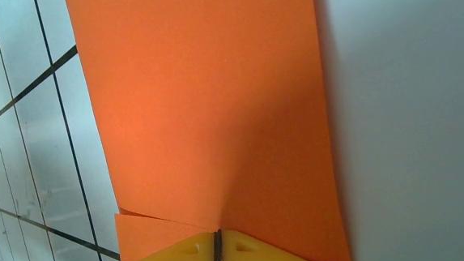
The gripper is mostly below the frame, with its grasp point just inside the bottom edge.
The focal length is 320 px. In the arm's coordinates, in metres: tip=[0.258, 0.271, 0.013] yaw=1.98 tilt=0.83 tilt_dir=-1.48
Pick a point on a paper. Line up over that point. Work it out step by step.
Paper: at (204, 80)
Going straight down, the gripper lands at: (224, 246)
Gap right in the image ≈ -0.005 m
Gap up in the image ≈ 0.049 m
Image right, in the arm's axes = (cos(yaw), sin(yaw)) = (cos(1.98), sin(1.98)) = (-0.398, 0.917)
Image up, in the arm's axes = (-sin(yaw), cos(yaw)) = (-0.917, -0.398)
Move = gap right * image right + gap up * image up = -0.005 * (-0.398, 0.917) + 0.049 * (-0.917, -0.398) = (-0.043, -0.024) m
Goal = tip + move = (0.258, 0.271) + (-0.043, -0.024) = (0.215, 0.247) m
Distance to move = sqrt((-0.043)^2 + (-0.024)^2) = 0.049 m
Lined up before the move (within 0.02 m)? 0.049 >= 0.02, so no
